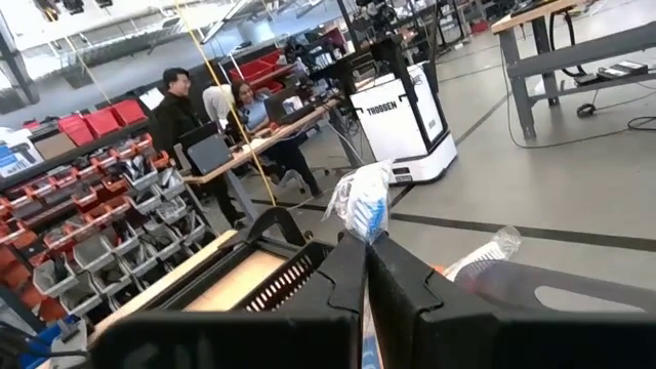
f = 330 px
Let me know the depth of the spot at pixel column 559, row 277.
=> 7.7 in
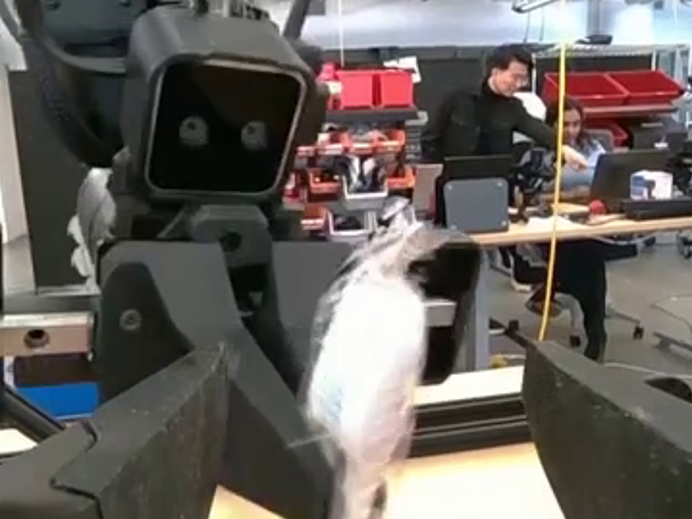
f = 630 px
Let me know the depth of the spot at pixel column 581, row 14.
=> 197.0 in
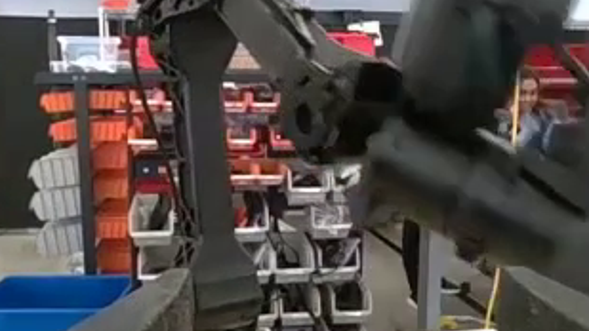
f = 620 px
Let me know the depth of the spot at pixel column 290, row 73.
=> 15.0 in
